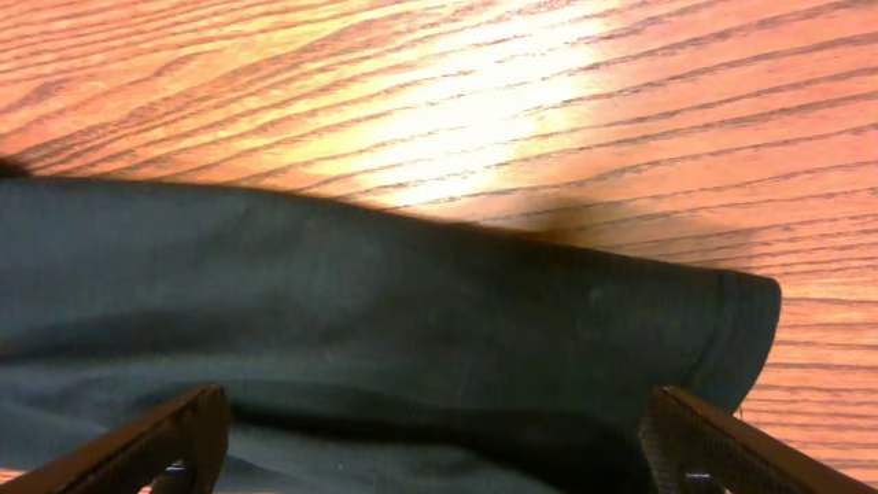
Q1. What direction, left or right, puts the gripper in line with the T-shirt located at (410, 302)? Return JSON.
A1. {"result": "left"}

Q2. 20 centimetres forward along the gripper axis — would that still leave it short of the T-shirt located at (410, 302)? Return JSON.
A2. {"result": false}

